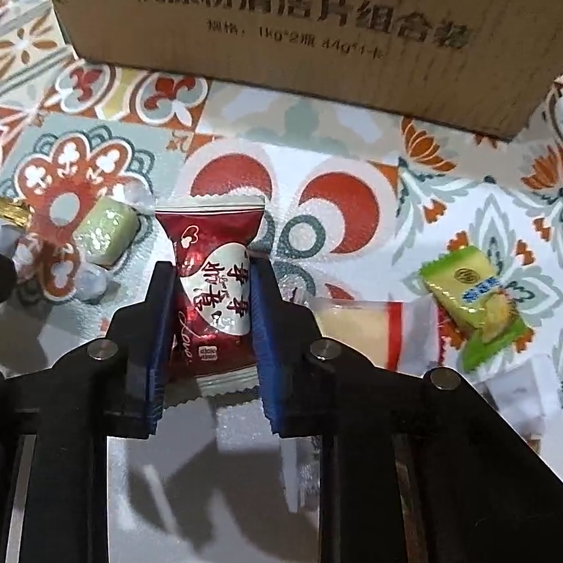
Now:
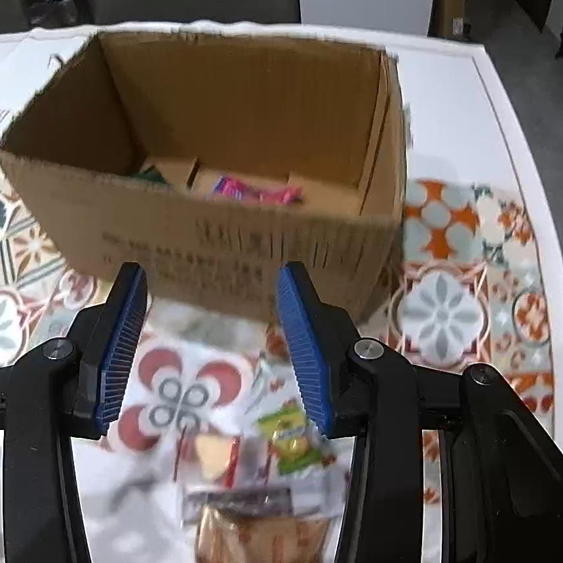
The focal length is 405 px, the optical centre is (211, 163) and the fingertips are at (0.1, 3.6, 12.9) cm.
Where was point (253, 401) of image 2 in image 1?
[402, 240]
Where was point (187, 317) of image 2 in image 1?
[270, 108]
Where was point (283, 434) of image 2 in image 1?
[467, 291]
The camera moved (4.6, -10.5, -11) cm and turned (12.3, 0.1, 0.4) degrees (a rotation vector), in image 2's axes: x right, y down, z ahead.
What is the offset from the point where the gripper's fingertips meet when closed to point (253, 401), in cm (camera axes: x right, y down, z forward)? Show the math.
Same point in image 1: (402, 240)
Lens distortion: large, but it has little effect on this depth
Without the rotation = (402, 240) rotated by (-12.3, -0.1, -0.4) degrees = (415, 334)
Disparity in x = 415 - 253 = 162 px
Pixels from centre = 415 - 211 = 204 px
Depth = (focal length * move right - pixels from centre * move ahead) / disparity = (405 * 4.6 - 204 * (-11)) / 162 = (1863 - (-2244)) / 162 = 4107 / 162 = 25.4 cm
Right of the camera ~ 3.0 cm
Down from the camera ~ 17.1 cm
From the fingertips = (right, down, depth) - fingertips = (3.0, 17.1, 25.4) - (0.1, 3.6, 12.9) = (2.9, 13.5, 12.5) cm
Between the fingers? no
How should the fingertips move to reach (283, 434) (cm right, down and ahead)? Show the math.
Same point in image 1: (467, 291)
Lens distortion: too large to triangulate
Estimated depth ~ 21.6 cm
Right of the camera ~ 4.6 cm
Down from the camera ~ 17.4 cm
From the fingertips = (right, down, depth) - fingertips = (4.6, 17.4, 21.6) - (0.1, 3.6, 12.9) = (4.5, 13.8, 8.7) cm
Between the fingers? no
